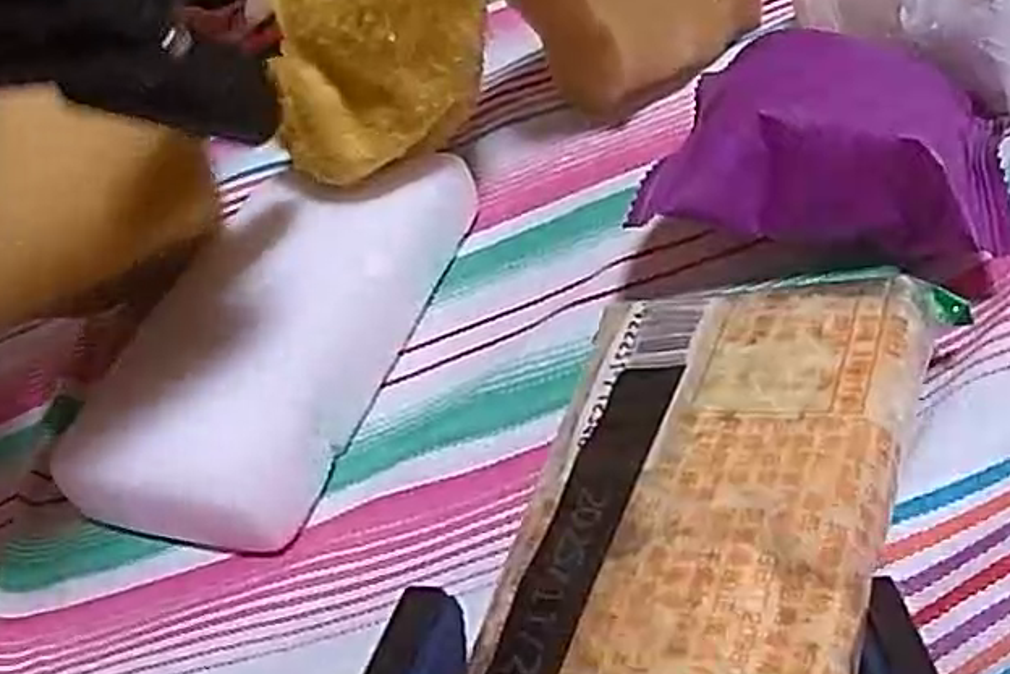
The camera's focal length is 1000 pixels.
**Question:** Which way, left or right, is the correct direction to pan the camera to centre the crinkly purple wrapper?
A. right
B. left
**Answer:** A

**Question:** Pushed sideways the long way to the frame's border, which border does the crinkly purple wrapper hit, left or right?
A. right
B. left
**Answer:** B

